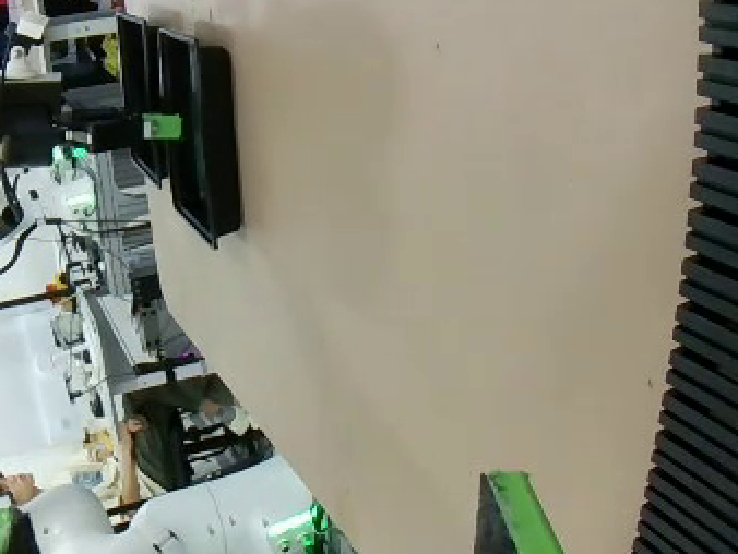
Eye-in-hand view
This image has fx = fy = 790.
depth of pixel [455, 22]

35.6 centimetres.

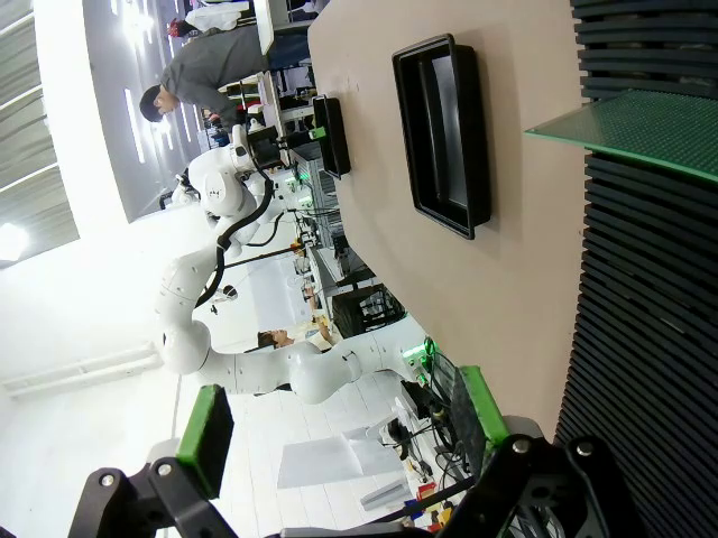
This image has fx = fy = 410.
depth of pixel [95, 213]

356.4 centimetres.

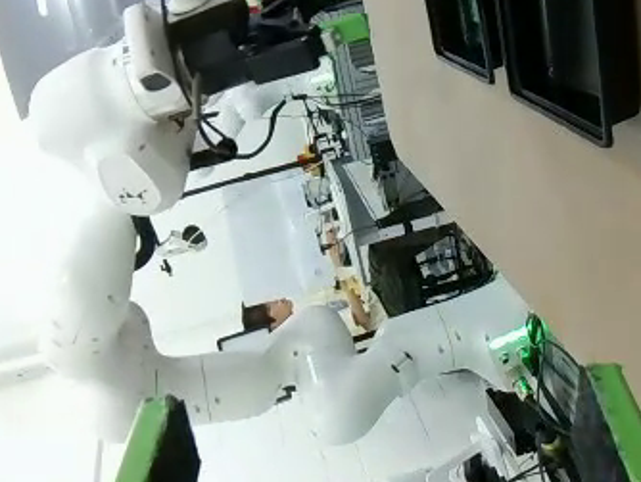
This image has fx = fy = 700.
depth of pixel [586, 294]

50.6 centimetres.

